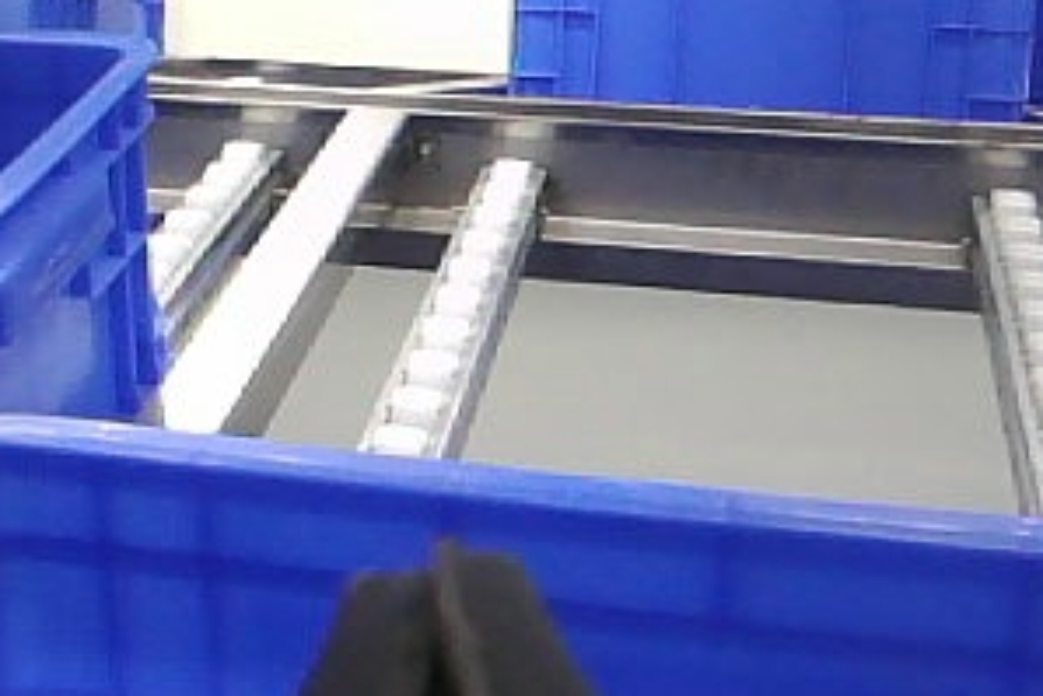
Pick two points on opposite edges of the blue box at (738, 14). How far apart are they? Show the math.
True size ≈ 42.3 cm
Edges: (514, 5), (1035, 26)
Size in the image = √((1035 - 514)² + (26 - 5)²) = 521 px
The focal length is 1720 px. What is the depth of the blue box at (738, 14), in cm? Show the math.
Depth = focal length · true size / size in the image = 1720 · 42.3 / 521 = 139.6 cm
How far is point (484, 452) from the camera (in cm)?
84.8
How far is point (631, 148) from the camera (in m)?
1.10
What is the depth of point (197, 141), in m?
1.15
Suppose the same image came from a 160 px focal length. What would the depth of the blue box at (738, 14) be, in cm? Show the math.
Depth = focal length · true size / size in the image = 160 · 42.3 / 521 = 13.0 cm
